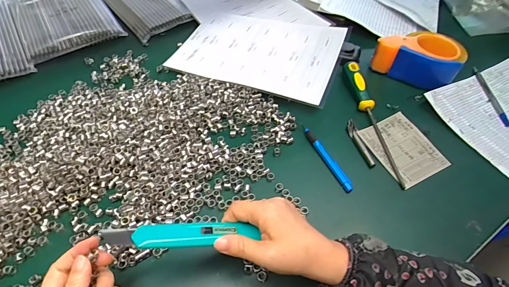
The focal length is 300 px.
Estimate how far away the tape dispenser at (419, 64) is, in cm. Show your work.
Edge pixels: (377, 39), (462, 68)
True size across the line of sight ≈ 15.6 cm
Apparent size = √((462 - 377)² + (68 - 39)²) = 90 px
Distance from the camera = focal length × true size / apparent size = 300 × 15.6 / 90 = 52.0 cm
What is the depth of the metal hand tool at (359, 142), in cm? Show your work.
Edge pixels: (347, 121), (372, 167)
True size across the line of sight ≈ 7.9 cm
Apparent size = √((372 - 347)² + (167 - 121)²) = 52 px
Distance from the camera = focal length × true size / apparent size = 300 × 7.9 / 52 = 45.6 cm
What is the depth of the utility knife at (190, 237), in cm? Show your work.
Edge pixels: (102, 238), (260, 232)
True size across the line of sight ≈ 15.2 cm
Apparent size = √((260 - 102)² + (238 - 232)²) = 158 px
Distance from the camera = focal length × true size / apparent size = 300 × 15.2 / 158 = 28.9 cm
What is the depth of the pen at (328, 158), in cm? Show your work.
Edge pixels: (305, 128), (352, 191)
True size across the line of sight ≈ 11.4 cm
Apparent size = √((352 - 305)² + (191 - 128)²) = 79 px
Distance from the camera = focal length × true size / apparent size = 300 × 11.4 / 79 = 43.3 cm
